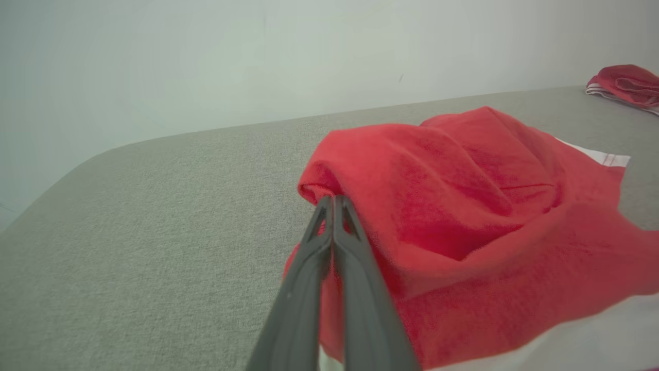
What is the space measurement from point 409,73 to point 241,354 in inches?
23.37

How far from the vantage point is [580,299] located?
134 millimetres

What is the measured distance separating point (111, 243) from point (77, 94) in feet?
1.619

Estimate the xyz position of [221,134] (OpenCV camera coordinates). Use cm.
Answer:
(-15.9, -9.1, 37.0)

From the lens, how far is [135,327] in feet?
0.528

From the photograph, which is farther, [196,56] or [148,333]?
[196,56]

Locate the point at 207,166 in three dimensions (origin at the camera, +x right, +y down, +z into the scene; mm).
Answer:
(-144, -36, 296)

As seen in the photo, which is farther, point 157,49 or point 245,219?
point 157,49

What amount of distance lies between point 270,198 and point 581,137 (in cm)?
35.7

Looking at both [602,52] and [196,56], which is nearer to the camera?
[196,56]

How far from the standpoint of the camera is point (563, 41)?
0.547 meters

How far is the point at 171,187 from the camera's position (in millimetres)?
269

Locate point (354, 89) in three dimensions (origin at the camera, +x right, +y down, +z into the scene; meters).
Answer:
(0.057, -0.238, 0.561)

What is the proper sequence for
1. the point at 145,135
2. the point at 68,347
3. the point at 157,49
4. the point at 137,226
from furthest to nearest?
the point at 145,135
the point at 157,49
the point at 137,226
the point at 68,347

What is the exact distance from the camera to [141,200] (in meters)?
0.259

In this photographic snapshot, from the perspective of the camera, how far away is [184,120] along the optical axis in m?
0.553

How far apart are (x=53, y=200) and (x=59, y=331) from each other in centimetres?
21.9

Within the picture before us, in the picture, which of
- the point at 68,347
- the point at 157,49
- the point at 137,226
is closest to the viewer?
the point at 68,347

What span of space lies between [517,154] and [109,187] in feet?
1.362

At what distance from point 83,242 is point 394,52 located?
1.916ft

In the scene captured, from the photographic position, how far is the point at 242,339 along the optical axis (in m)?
0.152

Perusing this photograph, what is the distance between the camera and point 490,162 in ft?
0.591

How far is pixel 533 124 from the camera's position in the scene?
31.1 centimetres
